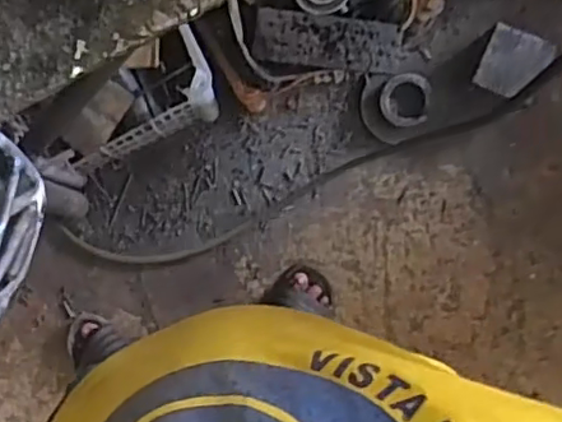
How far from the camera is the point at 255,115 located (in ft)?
4.191

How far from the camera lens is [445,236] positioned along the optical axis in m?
1.308

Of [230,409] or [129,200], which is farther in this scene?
[129,200]

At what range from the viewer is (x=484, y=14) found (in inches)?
50.29

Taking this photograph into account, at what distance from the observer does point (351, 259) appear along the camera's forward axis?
1.306 metres

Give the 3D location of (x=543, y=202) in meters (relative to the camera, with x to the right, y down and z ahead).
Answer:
(0.426, -0.011, 1.306)

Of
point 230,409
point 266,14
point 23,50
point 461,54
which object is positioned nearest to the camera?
point 230,409

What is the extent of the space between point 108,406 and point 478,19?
1105 mm

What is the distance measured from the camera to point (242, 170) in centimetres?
129.7

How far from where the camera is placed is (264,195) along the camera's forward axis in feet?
4.272

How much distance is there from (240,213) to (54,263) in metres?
0.343

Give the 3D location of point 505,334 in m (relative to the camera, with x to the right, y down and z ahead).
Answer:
(0.378, 0.214, 1.323)

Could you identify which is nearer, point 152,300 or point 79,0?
point 79,0

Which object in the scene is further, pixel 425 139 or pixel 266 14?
pixel 425 139

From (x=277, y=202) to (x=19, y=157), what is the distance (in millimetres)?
1011

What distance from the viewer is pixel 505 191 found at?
131.2 centimetres

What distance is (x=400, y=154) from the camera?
1309 millimetres

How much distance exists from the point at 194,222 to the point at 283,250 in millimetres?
163

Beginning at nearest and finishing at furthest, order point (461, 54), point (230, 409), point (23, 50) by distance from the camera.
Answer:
1. point (230, 409)
2. point (23, 50)
3. point (461, 54)

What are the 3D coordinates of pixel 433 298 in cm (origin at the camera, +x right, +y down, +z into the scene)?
(25.8, 15.3, 131.6)

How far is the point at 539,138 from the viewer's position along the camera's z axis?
1296 millimetres

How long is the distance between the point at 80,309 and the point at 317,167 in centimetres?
48.7

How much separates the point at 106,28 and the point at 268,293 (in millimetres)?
912
